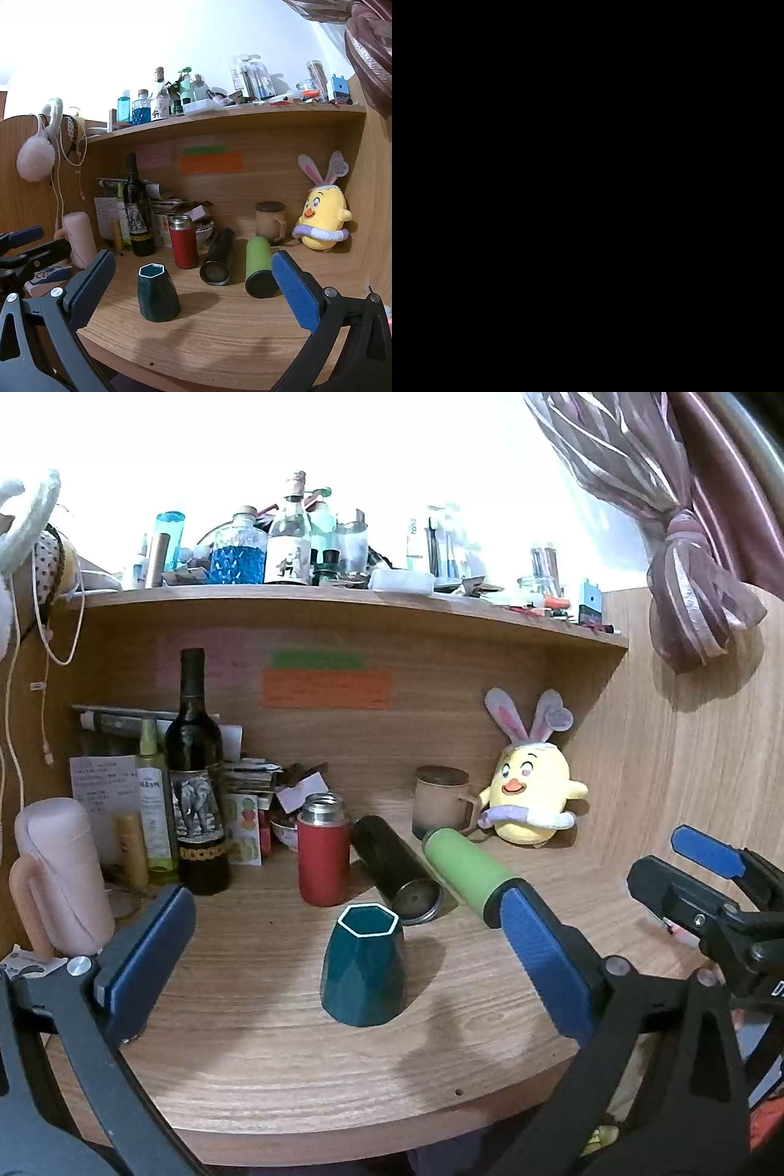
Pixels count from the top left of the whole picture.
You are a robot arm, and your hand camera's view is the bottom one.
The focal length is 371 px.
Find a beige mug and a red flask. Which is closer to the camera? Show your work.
Beige mug: pixel (440, 802), depth ≈ 57.5 cm
Red flask: pixel (324, 853), depth ≈ 40.5 cm
Depths: 40.5 < 57.5
Closer to the camera: red flask
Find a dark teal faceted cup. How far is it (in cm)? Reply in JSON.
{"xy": [365, 971], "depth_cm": 24.4}
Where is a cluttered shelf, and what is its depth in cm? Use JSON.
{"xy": [349, 600], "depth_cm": 34.8}
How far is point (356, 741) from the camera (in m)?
0.62
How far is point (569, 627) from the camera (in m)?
0.39
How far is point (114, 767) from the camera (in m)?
0.40
